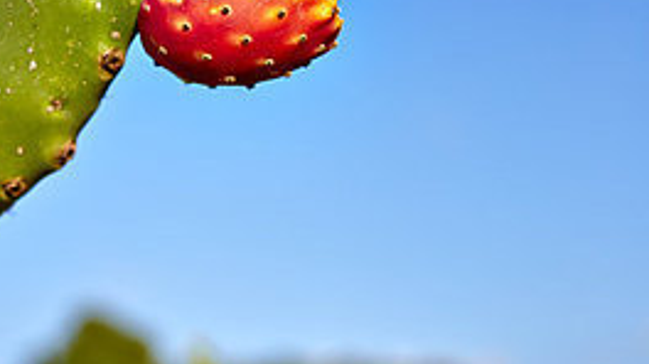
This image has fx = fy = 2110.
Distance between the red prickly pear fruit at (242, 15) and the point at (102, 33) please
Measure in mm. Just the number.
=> 61
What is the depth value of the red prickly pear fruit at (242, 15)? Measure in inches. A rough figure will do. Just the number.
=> 30
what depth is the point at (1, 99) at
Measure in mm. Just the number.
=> 816
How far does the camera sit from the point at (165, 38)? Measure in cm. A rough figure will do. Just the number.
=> 78
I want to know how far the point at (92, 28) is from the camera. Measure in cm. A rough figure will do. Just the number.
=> 80
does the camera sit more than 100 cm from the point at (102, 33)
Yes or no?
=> No
